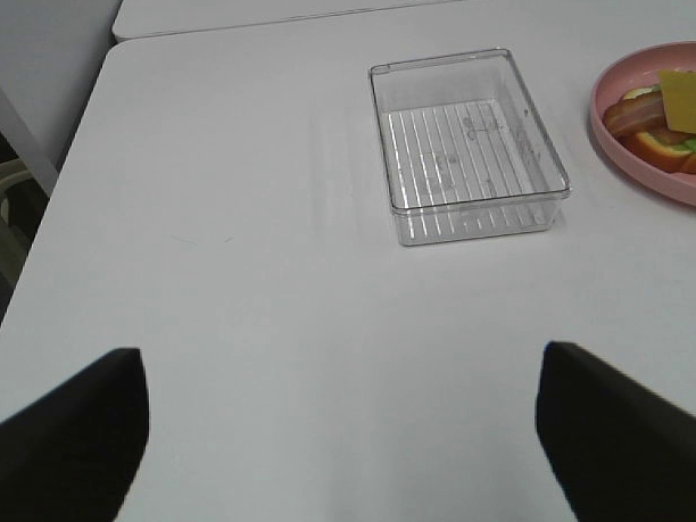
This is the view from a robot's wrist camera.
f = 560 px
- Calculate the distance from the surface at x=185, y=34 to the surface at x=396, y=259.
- Roughly 0.432 m
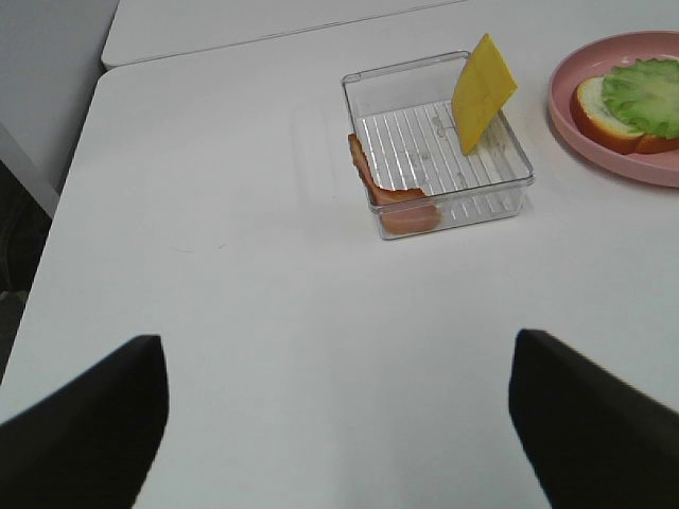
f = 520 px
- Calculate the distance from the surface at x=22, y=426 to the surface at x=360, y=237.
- Roughly 0.386 m
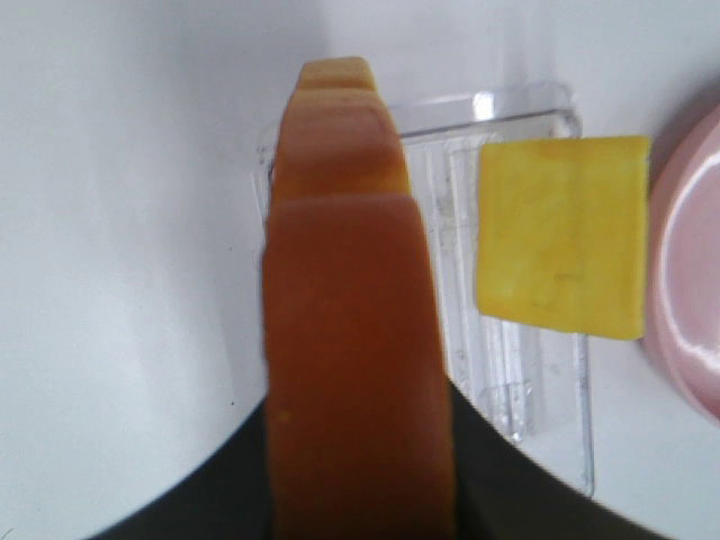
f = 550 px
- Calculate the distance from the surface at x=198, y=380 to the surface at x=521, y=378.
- Roughly 0.174 m
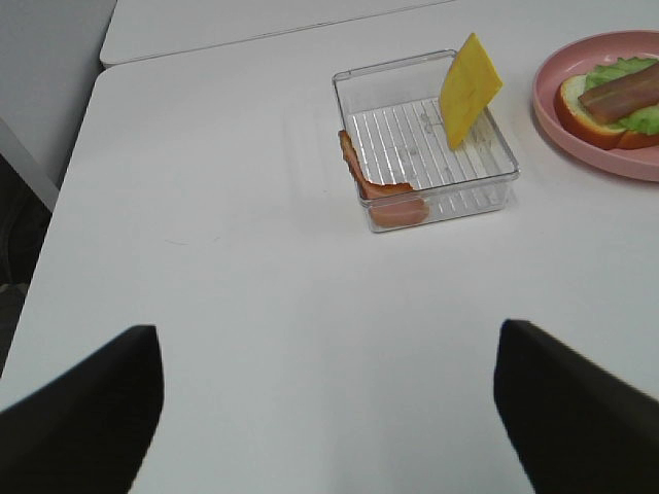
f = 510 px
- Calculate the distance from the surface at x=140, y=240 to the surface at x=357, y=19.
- Roughly 0.419 m
